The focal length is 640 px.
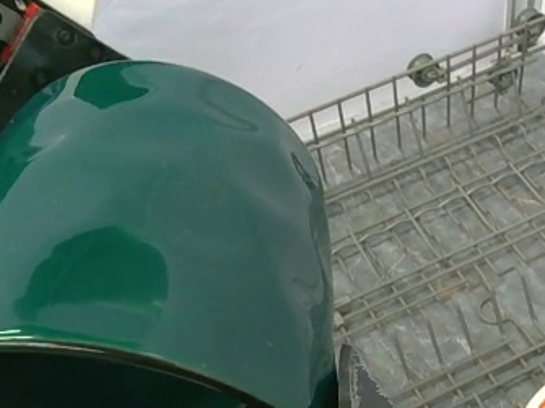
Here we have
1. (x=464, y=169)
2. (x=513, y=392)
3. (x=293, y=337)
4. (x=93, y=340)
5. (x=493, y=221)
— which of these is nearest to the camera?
(x=93, y=340)

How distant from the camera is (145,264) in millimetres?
97

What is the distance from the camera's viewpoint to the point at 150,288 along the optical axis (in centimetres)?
9.4

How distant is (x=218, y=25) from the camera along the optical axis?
692 millimetres

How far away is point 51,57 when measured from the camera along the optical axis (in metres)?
0.194

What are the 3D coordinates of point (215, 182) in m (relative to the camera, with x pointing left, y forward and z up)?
(0.010, 0.117, 0.004)

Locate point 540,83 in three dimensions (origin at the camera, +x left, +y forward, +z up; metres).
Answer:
(-0.295, 0.692, 0.132)

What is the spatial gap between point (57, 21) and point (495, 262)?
0.457m

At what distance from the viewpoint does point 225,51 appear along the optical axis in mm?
713

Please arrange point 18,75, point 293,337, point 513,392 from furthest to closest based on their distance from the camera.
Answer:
1. point 513,392
2. point 18,75
3. point 293,337

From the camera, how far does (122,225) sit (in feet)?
0.335

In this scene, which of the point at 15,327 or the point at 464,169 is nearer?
the point at 15,327

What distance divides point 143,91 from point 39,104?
0.077ft

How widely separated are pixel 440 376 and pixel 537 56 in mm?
376

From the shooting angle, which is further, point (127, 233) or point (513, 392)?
point (513, 392)

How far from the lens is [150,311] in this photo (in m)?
0.091

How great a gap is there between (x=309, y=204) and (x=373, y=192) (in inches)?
20.35

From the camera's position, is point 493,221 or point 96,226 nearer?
point 96,226

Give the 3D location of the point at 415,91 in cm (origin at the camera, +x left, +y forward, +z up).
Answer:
(-15.1, 67.3, 11.7)

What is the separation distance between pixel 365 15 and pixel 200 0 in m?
0.190

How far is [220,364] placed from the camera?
9.1 cm

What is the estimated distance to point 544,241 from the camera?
0.554 m

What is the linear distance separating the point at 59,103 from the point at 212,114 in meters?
0.031
